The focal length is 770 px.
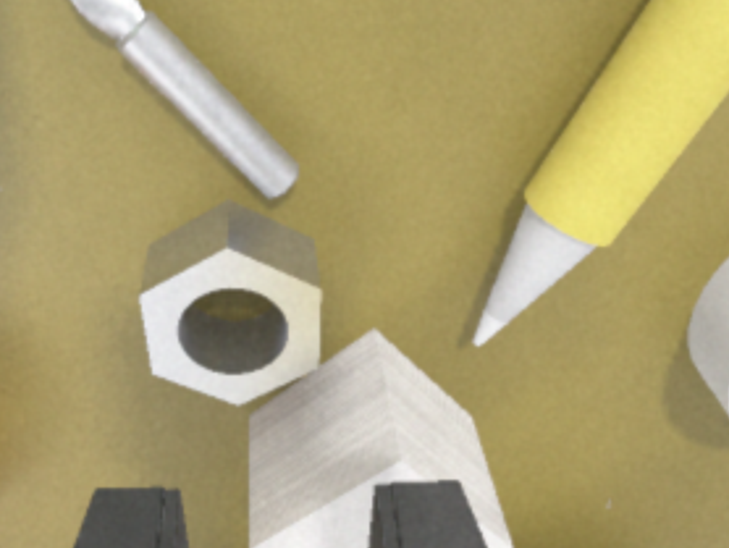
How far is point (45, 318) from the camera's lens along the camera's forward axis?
15.3 cm

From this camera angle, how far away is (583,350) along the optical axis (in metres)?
0.176

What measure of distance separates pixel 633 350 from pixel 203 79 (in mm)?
111

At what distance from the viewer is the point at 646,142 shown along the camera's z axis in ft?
0.420

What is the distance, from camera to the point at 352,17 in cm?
12.8

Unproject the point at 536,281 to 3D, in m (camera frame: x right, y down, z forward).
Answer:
(0.031, 0.002, 0.146)

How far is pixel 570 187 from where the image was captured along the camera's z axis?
5.28 inches

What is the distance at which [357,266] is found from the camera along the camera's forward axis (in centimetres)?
15.6

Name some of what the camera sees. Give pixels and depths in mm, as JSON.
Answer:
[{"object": "marker", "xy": [685, 56], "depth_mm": 122}, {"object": "nut", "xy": [232, 344], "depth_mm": 153}, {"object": "cube", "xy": [350, 452], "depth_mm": 145}]

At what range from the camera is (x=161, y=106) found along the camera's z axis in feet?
0.432

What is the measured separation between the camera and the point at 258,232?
14.0 cm

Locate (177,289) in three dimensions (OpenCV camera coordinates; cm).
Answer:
(-3.3, 0.3, 13.3)
